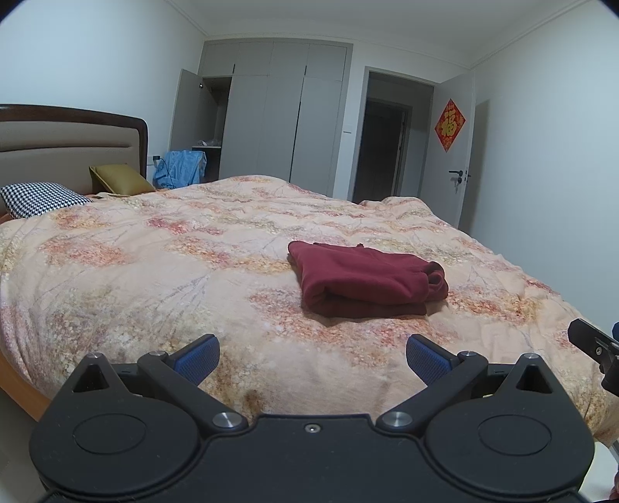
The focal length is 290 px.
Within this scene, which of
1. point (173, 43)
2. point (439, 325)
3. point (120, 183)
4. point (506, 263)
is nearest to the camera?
point (439, 325)

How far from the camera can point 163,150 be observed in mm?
2494

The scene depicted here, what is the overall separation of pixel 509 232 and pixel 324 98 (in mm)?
2250

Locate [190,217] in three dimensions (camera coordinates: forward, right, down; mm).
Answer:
(829, -378, -152)

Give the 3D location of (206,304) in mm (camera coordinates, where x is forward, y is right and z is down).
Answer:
(350, -136, 48)

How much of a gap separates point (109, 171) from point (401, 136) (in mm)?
4033

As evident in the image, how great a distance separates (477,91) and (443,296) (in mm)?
3102

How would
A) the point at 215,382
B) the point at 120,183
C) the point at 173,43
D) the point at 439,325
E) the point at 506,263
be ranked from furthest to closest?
the point at 173,43
the point at 120,183
the point at 506,263
the point at 439,325
the point at 215,382

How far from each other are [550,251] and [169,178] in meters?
3.267

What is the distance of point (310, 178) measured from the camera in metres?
2.999

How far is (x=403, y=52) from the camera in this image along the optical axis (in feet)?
8.096

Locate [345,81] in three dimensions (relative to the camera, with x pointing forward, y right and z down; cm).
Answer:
(265.0, 34.9, -199.5)

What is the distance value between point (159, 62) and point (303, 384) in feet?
9.865

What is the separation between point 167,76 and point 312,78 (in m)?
1.533

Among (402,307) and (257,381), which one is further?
(402,307)

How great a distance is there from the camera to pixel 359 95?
8.838 feet

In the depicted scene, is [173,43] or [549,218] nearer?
[549,218]

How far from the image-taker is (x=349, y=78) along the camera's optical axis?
103.70 inches

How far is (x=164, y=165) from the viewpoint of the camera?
2.473m

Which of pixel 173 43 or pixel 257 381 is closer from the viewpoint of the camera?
pixel 257 381

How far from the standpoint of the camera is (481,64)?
2.138 m

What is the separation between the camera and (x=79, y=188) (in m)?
1.263

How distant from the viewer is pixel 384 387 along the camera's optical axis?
0.266 metres
